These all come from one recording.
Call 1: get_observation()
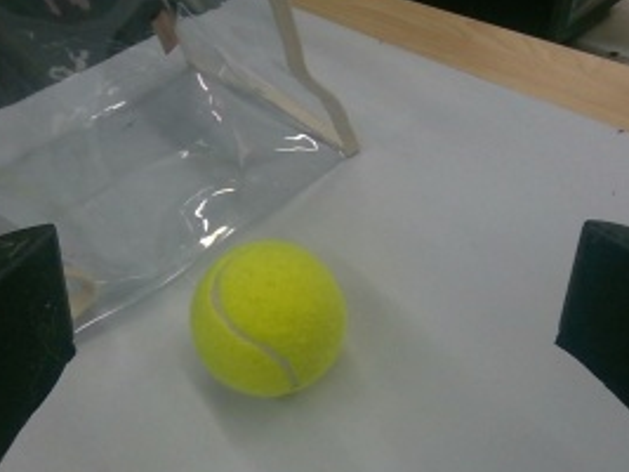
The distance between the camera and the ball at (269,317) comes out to 0.190 meters.
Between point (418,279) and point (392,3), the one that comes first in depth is point (418,279).
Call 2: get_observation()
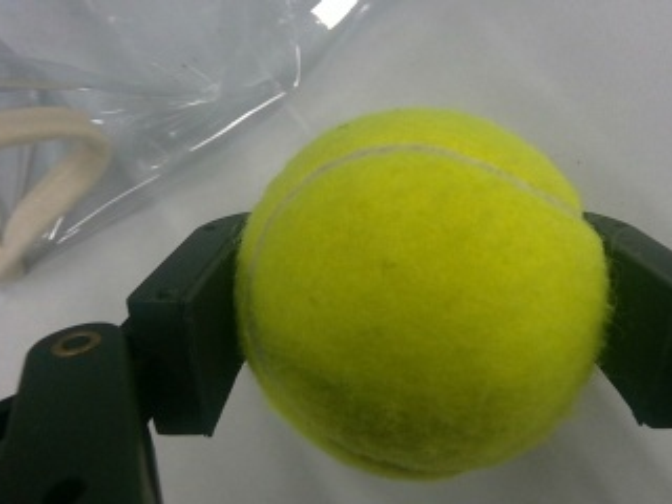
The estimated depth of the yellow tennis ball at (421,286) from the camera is 0.068 meters.
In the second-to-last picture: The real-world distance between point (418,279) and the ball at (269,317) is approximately 0.103 meters.
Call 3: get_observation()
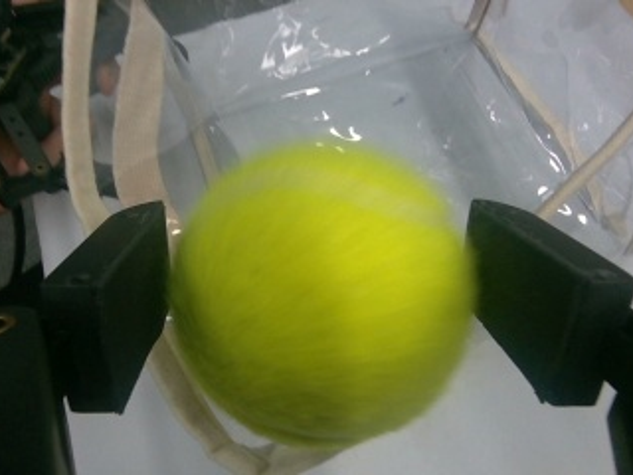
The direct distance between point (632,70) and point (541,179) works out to 0.127 meters.
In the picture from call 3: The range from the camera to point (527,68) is 0.341 meters.
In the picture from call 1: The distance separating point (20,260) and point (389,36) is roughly 0.459 meters.
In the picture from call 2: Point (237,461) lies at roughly 0.129 meters from the camera.
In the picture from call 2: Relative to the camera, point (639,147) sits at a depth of 0.118 meters.
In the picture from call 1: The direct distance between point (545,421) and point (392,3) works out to 0.440 meters.
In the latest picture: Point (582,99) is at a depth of 0.334 meters.
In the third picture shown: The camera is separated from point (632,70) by 0.348 meters.
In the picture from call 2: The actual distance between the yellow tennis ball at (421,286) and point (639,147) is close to 0.093 meters.
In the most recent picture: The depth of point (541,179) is 0.315 meters.
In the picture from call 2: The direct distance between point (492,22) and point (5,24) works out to 0.174 meters.
